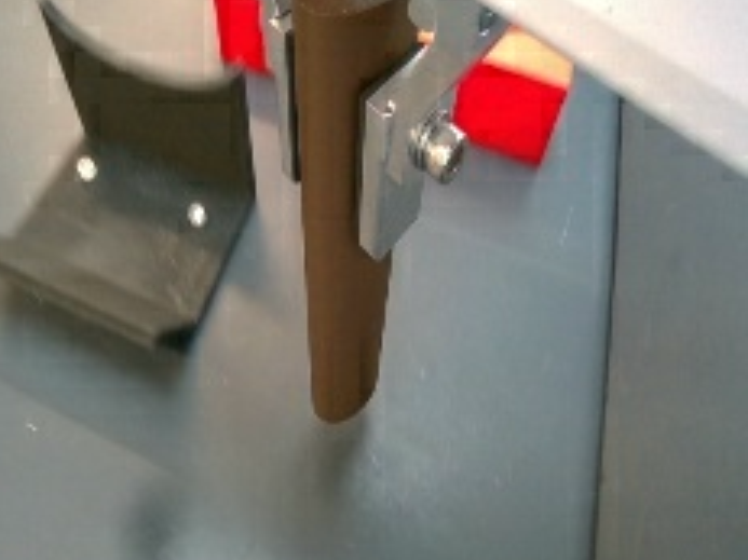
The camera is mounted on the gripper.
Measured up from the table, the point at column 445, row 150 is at fifteen centimetres.
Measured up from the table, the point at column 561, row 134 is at zero centimetres.
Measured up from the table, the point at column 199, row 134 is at four centimetres.
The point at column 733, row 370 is five centimetres above the table.
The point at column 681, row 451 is three centimetres above the table.
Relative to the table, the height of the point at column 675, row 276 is three centimetres.
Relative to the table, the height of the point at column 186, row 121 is four centimetres.
